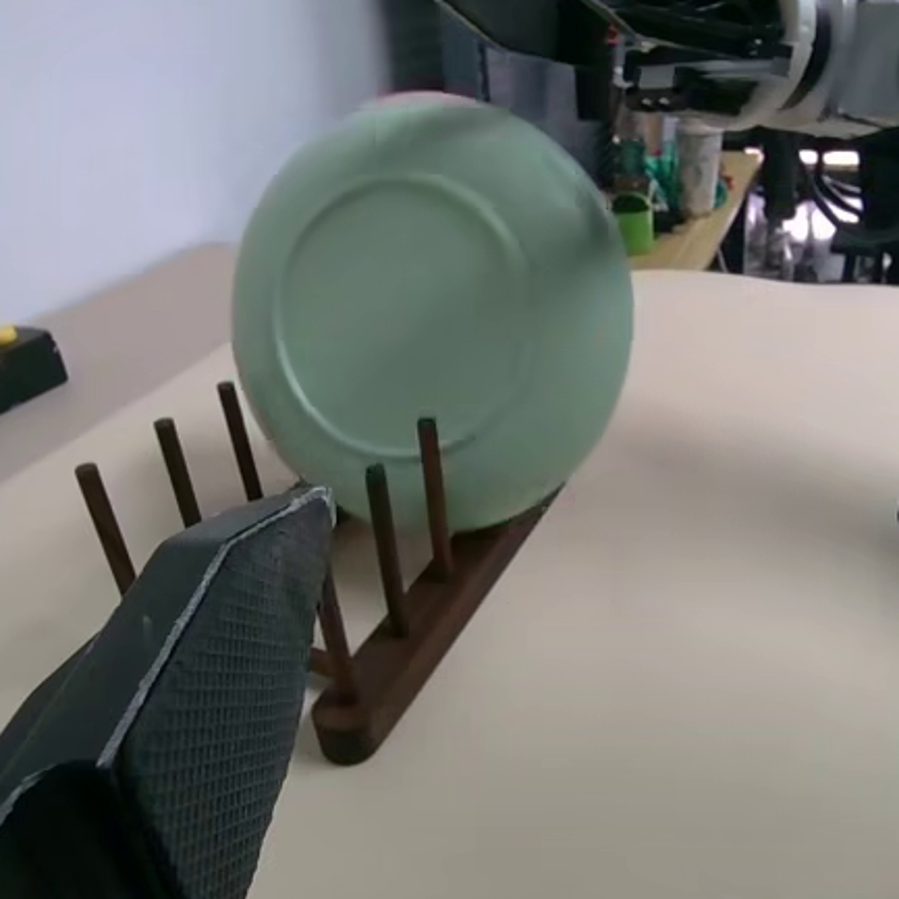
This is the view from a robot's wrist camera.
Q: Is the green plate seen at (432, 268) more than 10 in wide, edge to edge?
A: no
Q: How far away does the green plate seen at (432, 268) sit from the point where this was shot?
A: 32.5 cm
